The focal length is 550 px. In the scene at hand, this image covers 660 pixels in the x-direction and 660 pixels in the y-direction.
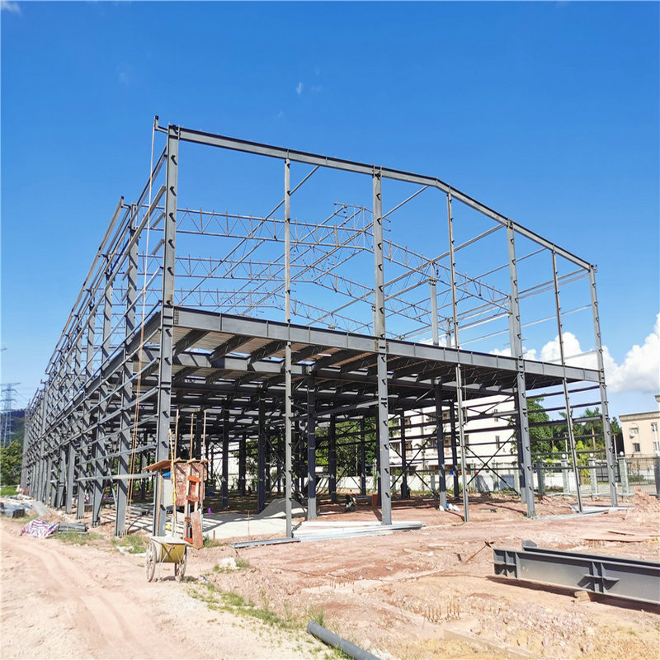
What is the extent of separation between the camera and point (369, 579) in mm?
12438

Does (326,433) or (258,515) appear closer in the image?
(258,515)

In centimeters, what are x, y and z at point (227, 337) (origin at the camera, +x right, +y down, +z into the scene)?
(-356, 24, 1920)

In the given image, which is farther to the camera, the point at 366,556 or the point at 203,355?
the point at 203,355

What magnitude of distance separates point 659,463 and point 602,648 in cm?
3061

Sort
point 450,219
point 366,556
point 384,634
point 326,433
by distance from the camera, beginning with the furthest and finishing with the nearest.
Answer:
point 326,433 → point 450,219 → point 366,556 → point 384,634

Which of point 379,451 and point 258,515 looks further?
point 258,515

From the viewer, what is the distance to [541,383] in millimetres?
31094

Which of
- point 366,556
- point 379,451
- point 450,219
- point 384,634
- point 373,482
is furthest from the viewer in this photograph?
point 373,482

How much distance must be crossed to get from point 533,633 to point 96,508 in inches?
827

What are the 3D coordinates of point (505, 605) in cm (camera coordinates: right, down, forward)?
(307, 482, 970)

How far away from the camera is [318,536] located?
19.0 meters

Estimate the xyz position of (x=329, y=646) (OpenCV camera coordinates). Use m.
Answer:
(-0.01, 4.46, 7.82)

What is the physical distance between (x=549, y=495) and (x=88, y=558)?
28444mm

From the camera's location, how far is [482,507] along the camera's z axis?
91.1ft

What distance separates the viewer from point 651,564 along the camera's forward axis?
9.45 meters

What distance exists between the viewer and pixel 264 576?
1200cm

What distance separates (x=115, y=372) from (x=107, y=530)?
20.7 ft

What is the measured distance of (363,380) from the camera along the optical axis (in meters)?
25.0

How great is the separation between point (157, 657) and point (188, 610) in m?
1.88

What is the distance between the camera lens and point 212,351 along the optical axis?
69.6ft

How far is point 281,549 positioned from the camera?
1698 cm

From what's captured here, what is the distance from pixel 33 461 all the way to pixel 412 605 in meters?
60.1
